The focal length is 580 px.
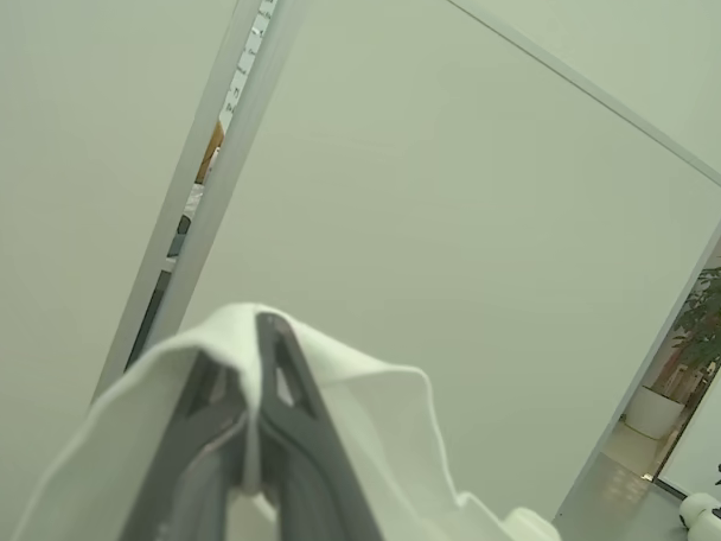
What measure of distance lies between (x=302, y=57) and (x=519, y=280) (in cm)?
59.8

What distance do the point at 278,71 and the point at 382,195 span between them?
0.256 meters

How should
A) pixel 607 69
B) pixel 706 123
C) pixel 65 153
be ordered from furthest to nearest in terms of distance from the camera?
pixel 706 123
pixel 607 69
pixel 65 153

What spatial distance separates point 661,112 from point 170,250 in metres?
0.967

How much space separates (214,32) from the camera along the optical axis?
72.9cm

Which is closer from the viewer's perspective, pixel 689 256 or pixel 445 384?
pixel 445 384

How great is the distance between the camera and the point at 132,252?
738 millimetres

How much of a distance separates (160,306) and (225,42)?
368 mm

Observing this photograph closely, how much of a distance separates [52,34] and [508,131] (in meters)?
0.724

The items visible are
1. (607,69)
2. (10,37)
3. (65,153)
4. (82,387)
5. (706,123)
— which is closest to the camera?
(10,37)

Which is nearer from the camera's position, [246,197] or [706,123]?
[246,197]

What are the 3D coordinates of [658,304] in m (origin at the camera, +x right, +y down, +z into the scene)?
(0.638, 0.077, 1.417)

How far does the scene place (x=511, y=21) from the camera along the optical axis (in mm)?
980

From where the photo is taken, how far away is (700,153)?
133.8cm

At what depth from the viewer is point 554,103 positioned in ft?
3.550

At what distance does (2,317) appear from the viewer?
660 mm

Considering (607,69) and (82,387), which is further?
(607,69)

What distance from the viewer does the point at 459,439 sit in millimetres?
1186

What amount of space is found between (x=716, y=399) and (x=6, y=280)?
448.8 centimetres

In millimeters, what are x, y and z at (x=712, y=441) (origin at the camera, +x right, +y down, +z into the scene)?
(2164, 1082, 4047)

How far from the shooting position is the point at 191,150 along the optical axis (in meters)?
0.750

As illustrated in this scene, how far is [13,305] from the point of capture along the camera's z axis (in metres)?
0.665

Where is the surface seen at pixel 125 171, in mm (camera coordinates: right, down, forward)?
(-298, -129, 705)
